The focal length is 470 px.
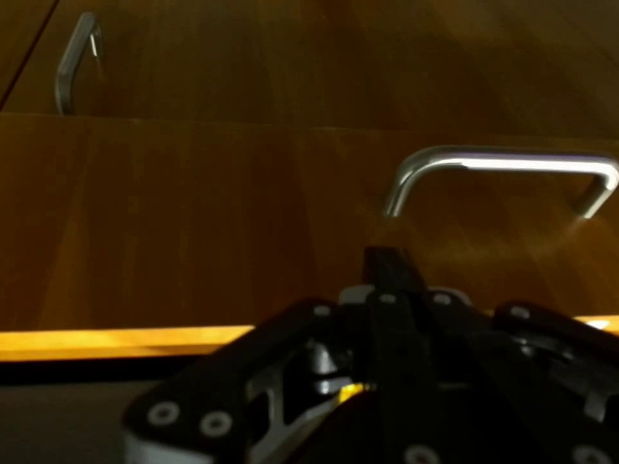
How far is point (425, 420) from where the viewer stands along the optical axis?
76 millimetres

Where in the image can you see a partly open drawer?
(180, 226)

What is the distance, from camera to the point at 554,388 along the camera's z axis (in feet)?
0.29

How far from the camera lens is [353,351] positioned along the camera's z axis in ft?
0.40

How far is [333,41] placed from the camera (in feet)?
1.42

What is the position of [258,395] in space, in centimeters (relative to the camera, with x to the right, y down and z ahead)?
(-1.0, 3.3, 9.6)

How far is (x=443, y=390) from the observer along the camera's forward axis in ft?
0.32

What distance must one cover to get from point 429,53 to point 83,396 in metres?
0.40

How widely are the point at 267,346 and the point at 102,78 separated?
31.3 cm

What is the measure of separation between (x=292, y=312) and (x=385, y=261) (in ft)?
0.15

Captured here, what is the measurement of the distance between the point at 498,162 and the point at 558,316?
8.7cm

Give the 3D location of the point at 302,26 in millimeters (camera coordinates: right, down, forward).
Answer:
(-7, -194, 448)

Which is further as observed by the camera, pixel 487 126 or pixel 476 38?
pixel 476 38

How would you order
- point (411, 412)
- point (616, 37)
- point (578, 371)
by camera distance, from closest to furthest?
point (411, 412) → point (578, 371) → point (616, 37)

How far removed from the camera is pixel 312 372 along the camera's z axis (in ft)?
0.40

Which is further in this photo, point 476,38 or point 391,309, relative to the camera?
point 476,38

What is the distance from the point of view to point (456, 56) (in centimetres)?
44.2

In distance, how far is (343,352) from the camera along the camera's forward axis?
0.12 m
